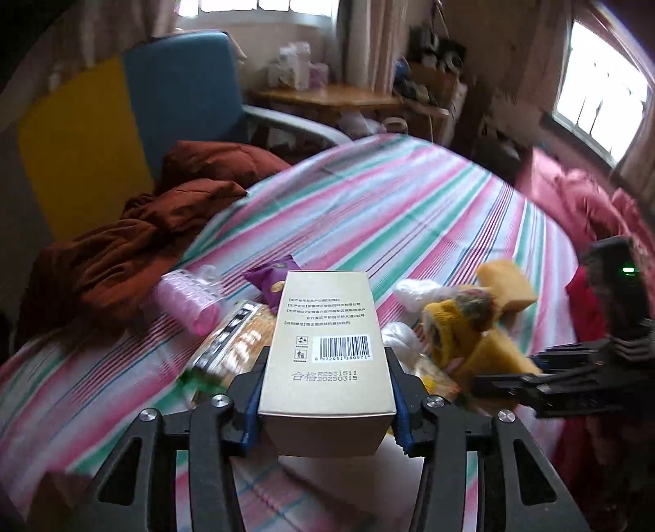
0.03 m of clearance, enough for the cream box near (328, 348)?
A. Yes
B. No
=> B
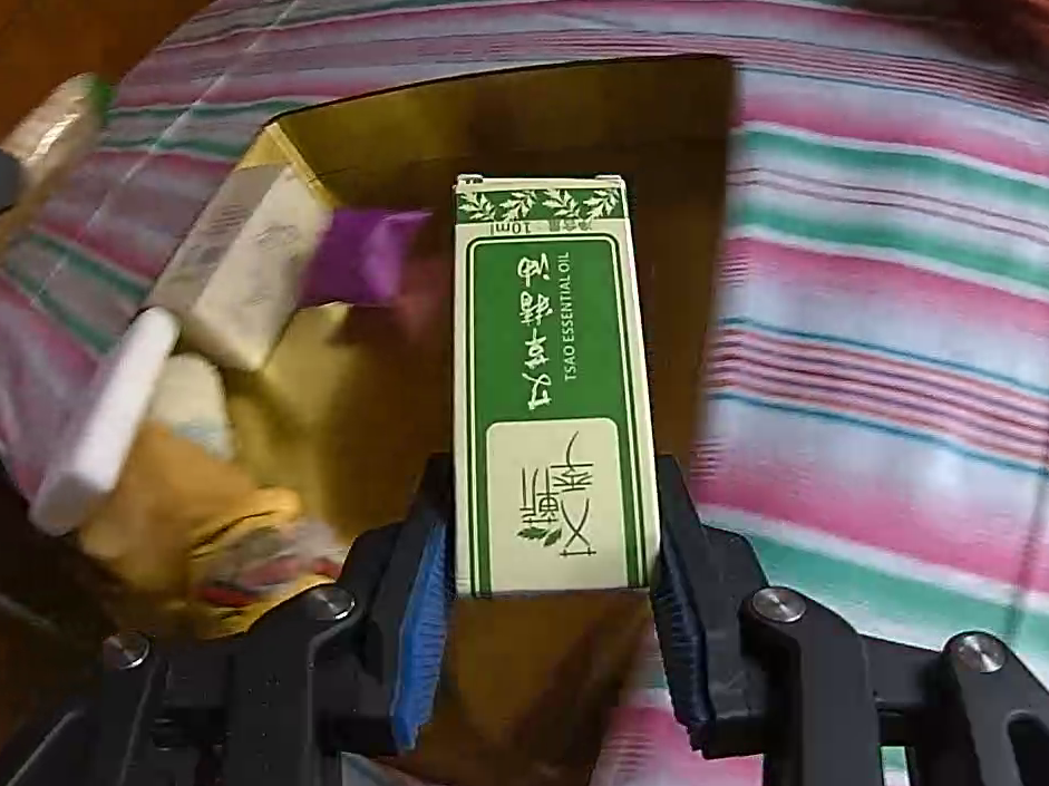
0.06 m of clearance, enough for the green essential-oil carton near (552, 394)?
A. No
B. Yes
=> B
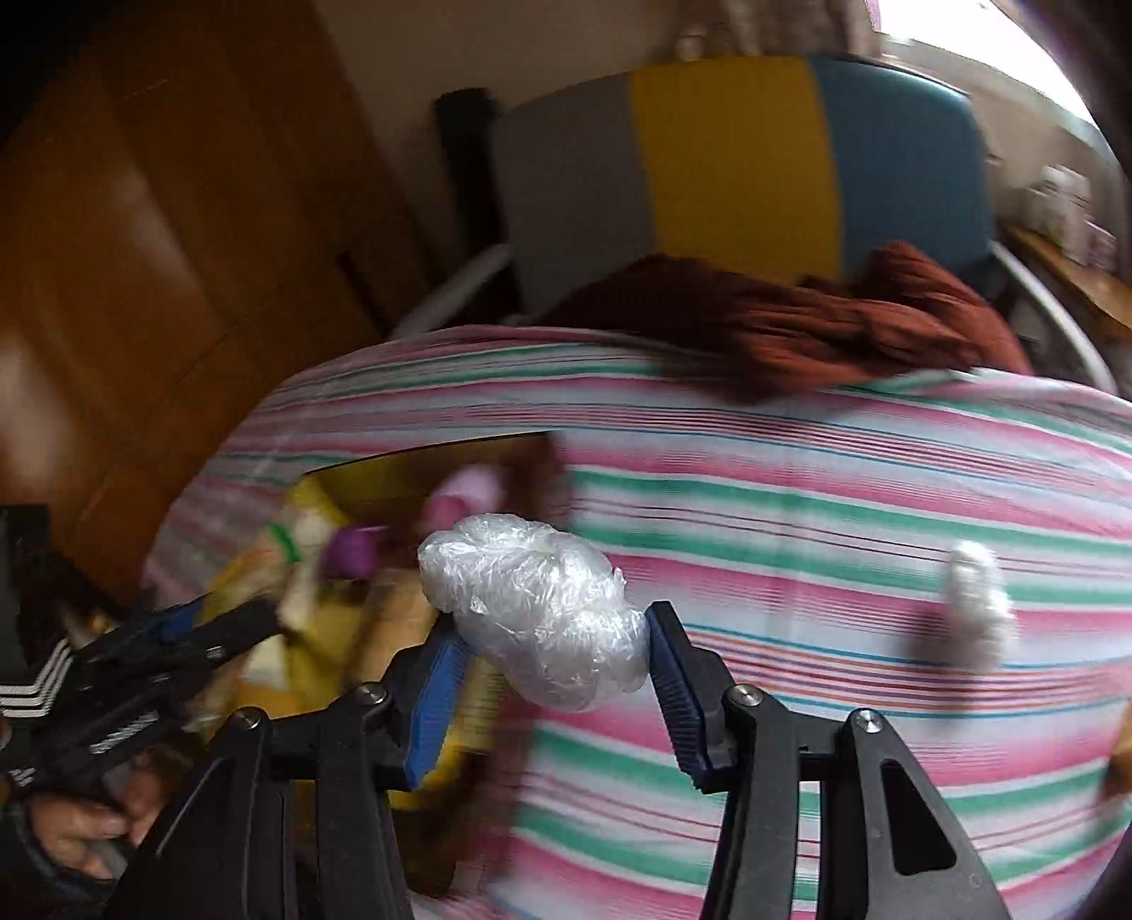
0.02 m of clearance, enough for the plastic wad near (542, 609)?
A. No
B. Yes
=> A
